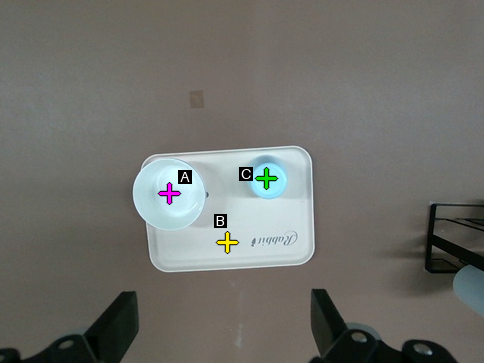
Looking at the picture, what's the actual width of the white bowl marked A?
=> 12 cm
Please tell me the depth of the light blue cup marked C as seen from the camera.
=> 42 cm
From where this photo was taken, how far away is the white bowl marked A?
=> 52 cm
